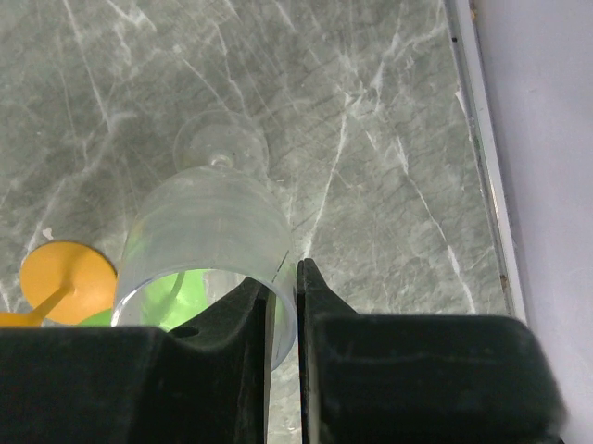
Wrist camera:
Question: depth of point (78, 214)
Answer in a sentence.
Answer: The depth of point (78, 214) is 27.7 cm.

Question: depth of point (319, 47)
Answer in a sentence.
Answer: The depth of point (319, 47) is 26.1 cm.

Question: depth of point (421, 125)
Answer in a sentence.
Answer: The depth of point (421, 125) is 28.6 cm.

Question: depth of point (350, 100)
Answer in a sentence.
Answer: The depth of point (350, 100) is 27.5 cm.

